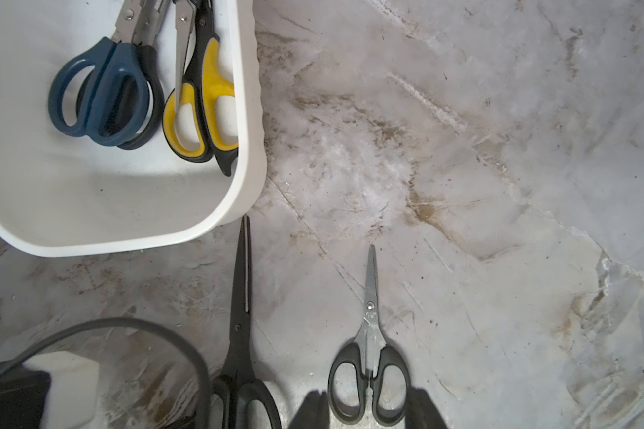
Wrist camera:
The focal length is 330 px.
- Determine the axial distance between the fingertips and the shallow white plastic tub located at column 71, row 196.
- Roughly 15.4 cm
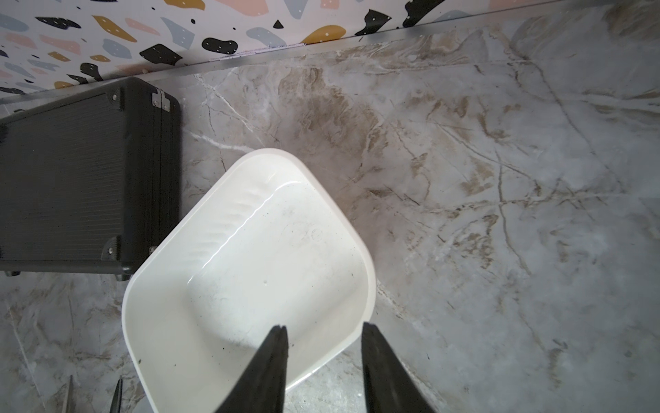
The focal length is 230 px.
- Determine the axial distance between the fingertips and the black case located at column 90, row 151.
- Roughly 20.3 cm
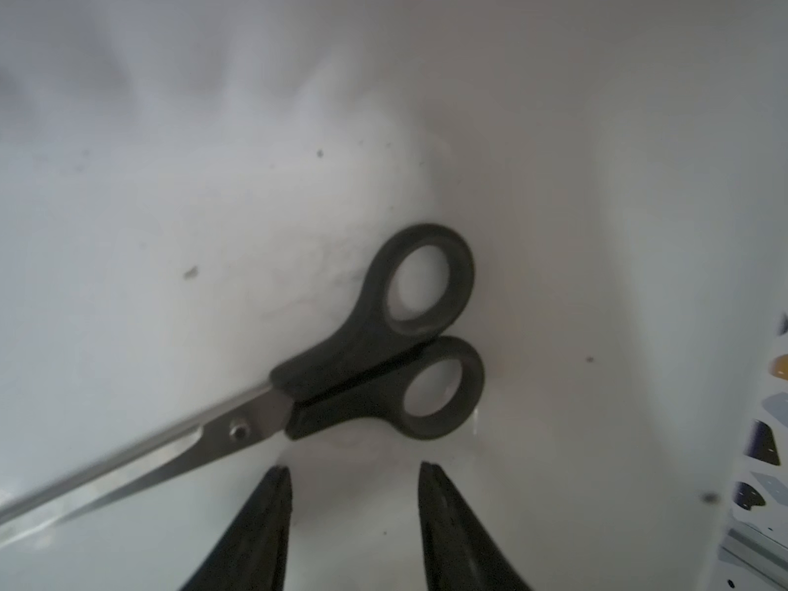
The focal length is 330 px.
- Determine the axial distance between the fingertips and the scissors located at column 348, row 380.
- Roughly 1.2 cm
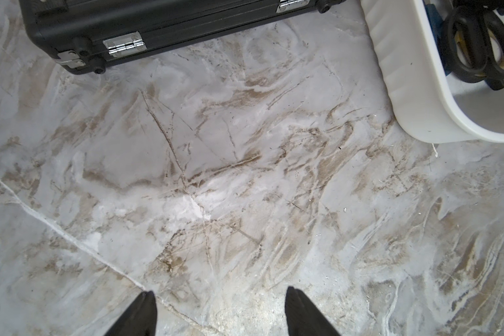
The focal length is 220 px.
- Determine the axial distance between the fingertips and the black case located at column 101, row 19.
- Roughly 14.2 cm
